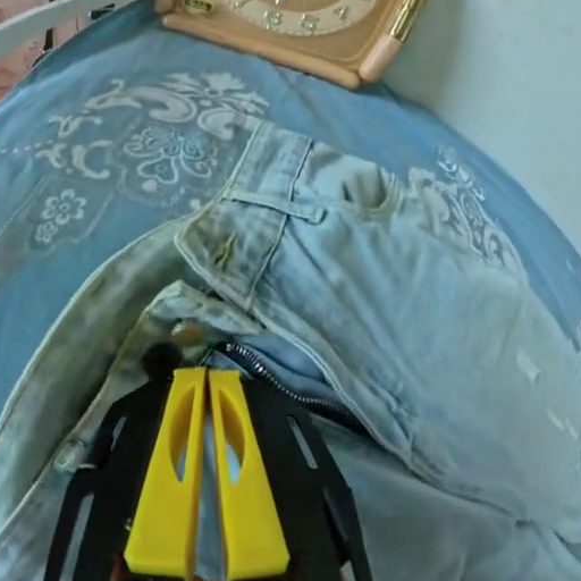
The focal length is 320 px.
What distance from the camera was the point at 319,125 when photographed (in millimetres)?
461

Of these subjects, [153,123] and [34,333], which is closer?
[34,333]

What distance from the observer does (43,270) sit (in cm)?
20.8

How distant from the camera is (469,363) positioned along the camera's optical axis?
0.35 meters

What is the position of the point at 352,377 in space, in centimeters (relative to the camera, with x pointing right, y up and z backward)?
(4.8, -6.3, -23.7)

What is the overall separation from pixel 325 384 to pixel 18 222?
29.6 centimetres

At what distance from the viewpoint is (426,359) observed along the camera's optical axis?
0.32 meters

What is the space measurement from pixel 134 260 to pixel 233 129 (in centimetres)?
26.4

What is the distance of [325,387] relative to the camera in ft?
0.72

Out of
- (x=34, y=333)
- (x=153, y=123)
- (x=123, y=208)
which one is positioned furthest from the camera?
(x=153, y=123)

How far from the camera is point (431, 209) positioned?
0.47m

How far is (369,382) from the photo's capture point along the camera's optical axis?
25.5 centimetres

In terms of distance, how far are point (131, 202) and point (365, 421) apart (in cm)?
27.3

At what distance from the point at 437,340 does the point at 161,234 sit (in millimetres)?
294

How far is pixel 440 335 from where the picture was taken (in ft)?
1.14

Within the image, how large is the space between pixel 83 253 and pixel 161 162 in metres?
0.14

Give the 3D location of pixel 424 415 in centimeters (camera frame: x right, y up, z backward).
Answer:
(12.9, -10.6, -27.2)

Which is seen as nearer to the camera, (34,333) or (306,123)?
(34,333)

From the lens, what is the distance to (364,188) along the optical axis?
0.36m

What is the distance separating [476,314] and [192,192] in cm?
36.9

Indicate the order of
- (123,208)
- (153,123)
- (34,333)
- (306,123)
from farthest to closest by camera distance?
(306,123) > (153,123) > (123,208) > (34,333)

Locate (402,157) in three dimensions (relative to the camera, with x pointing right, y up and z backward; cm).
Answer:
(18.9, 22.3, -51.3)
